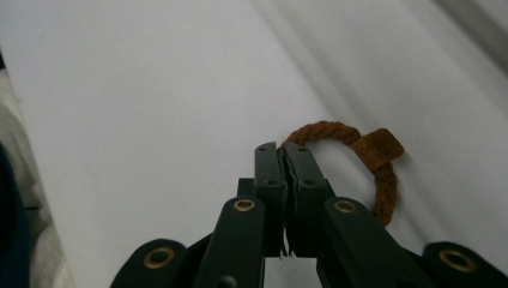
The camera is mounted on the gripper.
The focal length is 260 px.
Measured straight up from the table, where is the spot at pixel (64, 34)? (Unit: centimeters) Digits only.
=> 0.0
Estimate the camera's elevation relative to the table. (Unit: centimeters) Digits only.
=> 12.2
